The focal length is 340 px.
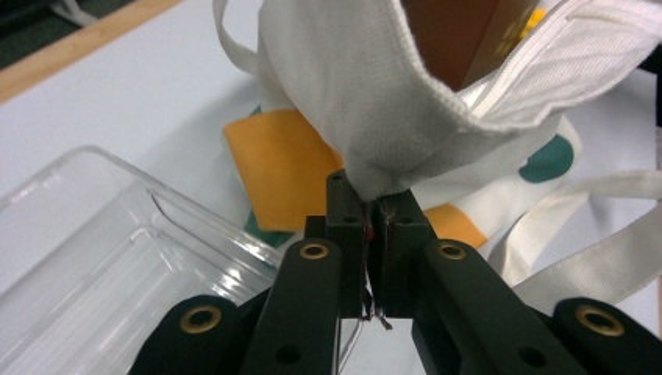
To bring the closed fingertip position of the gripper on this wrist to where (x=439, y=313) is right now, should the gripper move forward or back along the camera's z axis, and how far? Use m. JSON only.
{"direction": "back", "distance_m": 0.045}

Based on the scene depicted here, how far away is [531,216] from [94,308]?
0.29 metres

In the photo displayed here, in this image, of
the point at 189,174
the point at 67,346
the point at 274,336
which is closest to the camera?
the point at 274,336

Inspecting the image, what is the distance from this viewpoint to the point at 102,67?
0.32 m

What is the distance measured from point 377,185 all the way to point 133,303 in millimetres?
178

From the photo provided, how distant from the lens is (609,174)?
0.25m

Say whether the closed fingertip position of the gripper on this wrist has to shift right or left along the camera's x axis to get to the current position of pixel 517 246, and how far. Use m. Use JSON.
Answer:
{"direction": "right", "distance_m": 0.116}

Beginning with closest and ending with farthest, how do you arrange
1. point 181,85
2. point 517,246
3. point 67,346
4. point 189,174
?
point 67,346 → point 517,246 → point 189,174 → point 181,85

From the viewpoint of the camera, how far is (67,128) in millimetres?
273

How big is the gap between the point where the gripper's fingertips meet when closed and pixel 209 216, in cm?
7.4

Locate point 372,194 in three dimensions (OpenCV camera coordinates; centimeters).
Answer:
(1.2, 0.2, 9.7)

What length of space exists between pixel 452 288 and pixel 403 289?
0.072 ft

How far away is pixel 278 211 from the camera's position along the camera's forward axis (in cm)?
18.8

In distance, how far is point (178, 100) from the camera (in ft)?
0.98

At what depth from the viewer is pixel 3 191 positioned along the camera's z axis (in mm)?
236

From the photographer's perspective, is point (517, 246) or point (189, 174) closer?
point (517, 246)

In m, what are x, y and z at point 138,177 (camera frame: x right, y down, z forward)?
(-0.090, -0.005, 0.157)

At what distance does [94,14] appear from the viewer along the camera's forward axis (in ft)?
4.78

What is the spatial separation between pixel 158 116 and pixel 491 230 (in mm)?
275

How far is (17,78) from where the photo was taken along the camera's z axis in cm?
33.2

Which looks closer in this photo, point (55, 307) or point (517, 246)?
point (55, 307)

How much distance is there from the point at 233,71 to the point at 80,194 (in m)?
0.19

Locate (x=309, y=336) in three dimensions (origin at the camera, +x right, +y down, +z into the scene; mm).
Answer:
(-3, 23, 52)

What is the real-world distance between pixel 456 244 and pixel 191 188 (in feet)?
0.70

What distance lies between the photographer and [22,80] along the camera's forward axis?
1.085 feet

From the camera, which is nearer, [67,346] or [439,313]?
[439,313]

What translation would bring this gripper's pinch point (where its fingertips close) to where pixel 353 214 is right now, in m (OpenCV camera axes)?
(-0.004, 0.005, -0.024)
